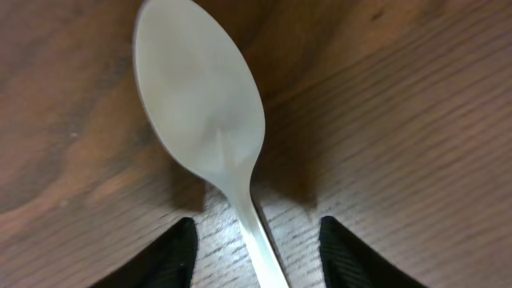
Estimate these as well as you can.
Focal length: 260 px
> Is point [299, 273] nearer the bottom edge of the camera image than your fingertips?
Yes.
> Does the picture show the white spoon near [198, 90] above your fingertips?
Yes.
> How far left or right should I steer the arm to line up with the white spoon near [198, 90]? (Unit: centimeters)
Should be 1.9 cm left.
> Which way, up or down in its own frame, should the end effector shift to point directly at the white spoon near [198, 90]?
Shift up.
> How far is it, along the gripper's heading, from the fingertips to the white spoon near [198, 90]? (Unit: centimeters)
The white spoon near [198, 90]: 1.5 cm.
